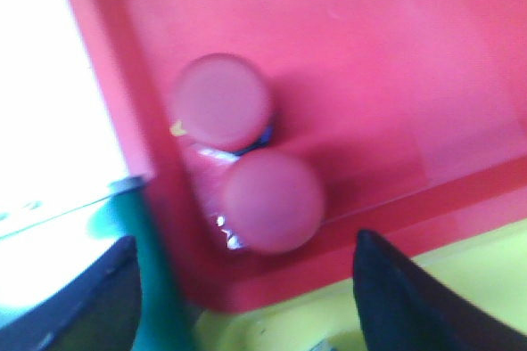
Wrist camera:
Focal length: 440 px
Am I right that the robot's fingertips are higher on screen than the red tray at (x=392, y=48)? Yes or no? no
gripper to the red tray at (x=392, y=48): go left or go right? right
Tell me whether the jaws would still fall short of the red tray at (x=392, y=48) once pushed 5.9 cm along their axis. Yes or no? yes
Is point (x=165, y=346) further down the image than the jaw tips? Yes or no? yes
